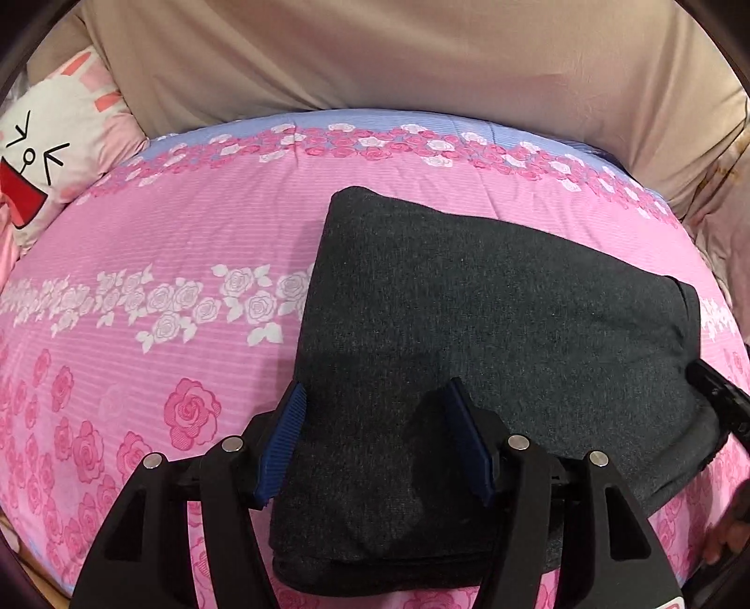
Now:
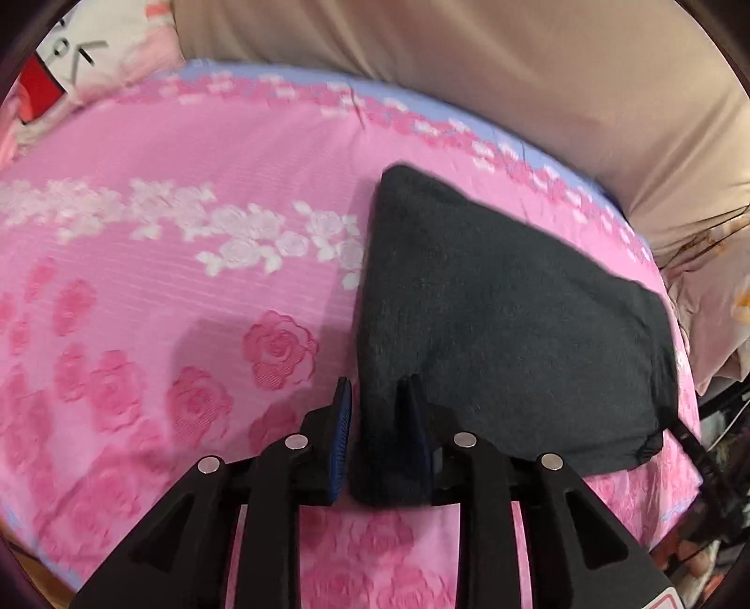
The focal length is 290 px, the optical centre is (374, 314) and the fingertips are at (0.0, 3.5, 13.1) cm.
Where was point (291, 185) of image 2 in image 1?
[214, 249]
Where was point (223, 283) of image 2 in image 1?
[153, 357]
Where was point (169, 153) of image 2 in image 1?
[126, 241]
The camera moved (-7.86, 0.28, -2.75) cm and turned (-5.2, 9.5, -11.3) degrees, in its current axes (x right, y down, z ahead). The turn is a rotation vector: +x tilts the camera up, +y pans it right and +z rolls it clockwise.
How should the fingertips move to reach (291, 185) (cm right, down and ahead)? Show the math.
In image 1: (214, 249)
Lens distortion: too large to triangulate
Depth by eye ≈ 19.5 cm
Right of the camera ≈ -6.1 cm
Down from the camera ≈ -9.6 cm
Offset = (right, down, depth) - fingertips = (-6.1, -9.6, 19.5) - (0.0, 3.5, 13.1) = (-6.1, -13.1, 6.4) cm
Between the fingers? no
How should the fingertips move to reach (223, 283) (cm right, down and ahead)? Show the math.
In image 1: (153, 357)
Lens distortion: too large to triangulate
Depth by eye ≈ 14.4 cm
Right of the camera ≈ -8.3 cm
Down from the camera ≈ -1.7 cm
Offset = (right, down, depth) - fingertips = (-8.3, -1.7, 14.4) - (0.0, 3.5, 13.1) = (-8.3, -5.2, 1.3) cm
Between the fingers? no
